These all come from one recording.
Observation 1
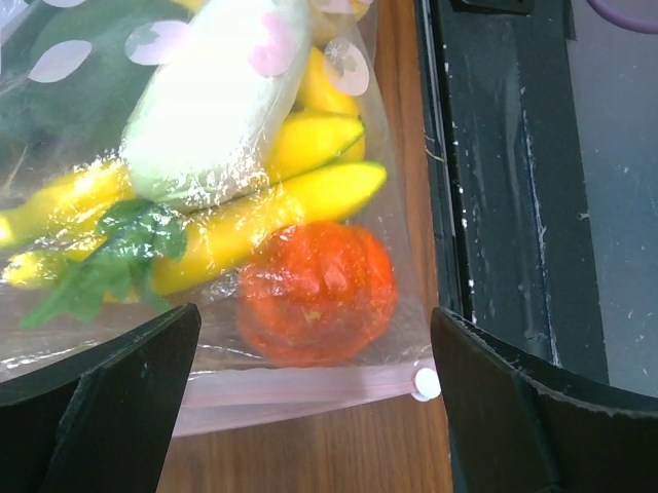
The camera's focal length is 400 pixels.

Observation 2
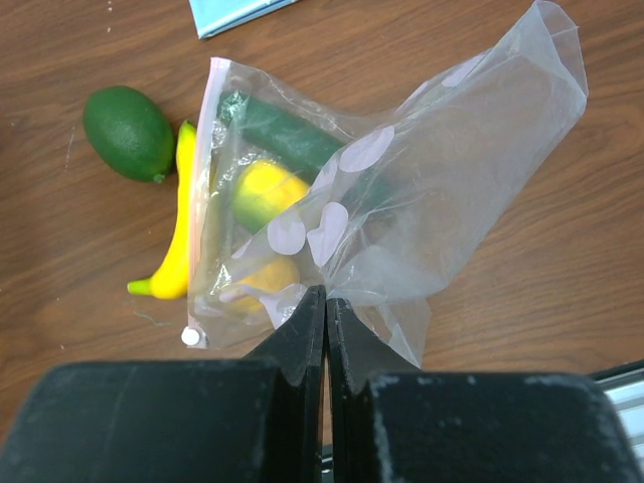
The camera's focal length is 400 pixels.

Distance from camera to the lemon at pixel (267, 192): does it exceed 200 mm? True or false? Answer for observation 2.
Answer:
True
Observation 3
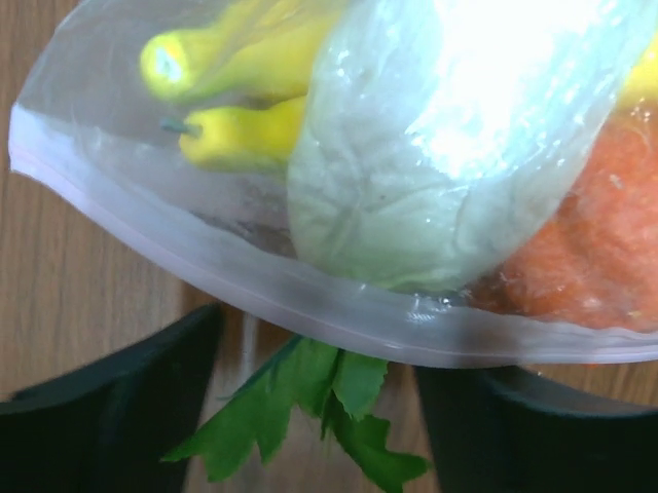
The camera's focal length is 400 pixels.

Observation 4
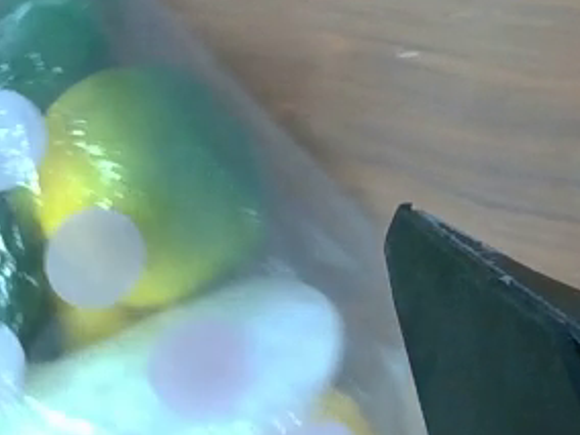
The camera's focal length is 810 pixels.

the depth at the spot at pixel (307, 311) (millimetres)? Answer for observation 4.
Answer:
Roughly 230 mm
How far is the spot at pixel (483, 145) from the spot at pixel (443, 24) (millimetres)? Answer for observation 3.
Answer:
Roughly 21 mm
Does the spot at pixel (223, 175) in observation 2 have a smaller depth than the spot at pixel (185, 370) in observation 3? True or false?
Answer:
False
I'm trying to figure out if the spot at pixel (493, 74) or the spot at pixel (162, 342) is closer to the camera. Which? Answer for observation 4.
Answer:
The spot at pixel (162, 342)
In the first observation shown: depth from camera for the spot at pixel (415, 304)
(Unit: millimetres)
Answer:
Roughly 260 mm
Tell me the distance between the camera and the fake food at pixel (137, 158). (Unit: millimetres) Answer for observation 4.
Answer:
Roughly 206 mm
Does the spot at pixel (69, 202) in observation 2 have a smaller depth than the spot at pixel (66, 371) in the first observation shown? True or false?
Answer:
False
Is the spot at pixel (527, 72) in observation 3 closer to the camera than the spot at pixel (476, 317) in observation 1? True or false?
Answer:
True
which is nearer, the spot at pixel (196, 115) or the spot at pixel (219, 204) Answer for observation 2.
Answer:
The spot at pixel (219, 204)
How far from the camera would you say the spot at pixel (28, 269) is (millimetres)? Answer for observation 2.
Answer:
Roughly 385 mm
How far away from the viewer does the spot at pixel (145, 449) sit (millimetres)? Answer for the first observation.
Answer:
Roughly 106 mm
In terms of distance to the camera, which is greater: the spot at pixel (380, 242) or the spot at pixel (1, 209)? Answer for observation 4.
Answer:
The spot at pixel (380, 242)
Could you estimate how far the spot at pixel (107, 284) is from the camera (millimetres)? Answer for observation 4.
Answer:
Roughly 204 mm
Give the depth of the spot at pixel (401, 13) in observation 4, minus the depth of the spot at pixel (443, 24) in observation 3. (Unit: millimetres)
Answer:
204 mm
